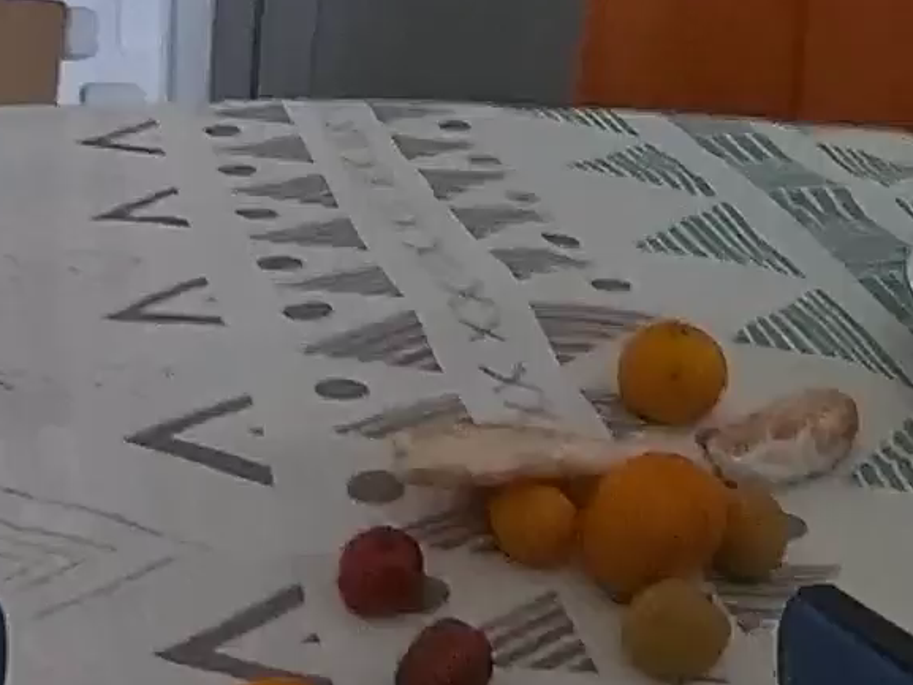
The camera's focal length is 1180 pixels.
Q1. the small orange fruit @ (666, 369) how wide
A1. 37 millimetres

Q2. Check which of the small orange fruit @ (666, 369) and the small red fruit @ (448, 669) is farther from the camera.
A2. the small orange fruit

